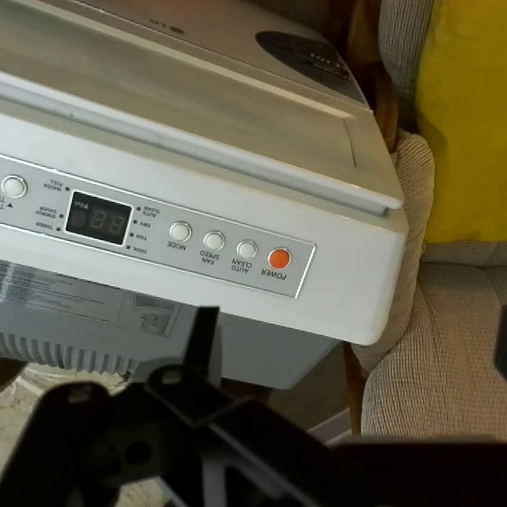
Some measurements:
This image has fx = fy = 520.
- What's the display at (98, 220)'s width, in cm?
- 4.0 centimeters
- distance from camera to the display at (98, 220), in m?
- 0.366 meters
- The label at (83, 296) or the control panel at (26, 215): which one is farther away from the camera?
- The label
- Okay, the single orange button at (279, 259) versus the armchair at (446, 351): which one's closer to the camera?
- The single orange button
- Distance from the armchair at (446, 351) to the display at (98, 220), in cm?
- 60.8 centimeters
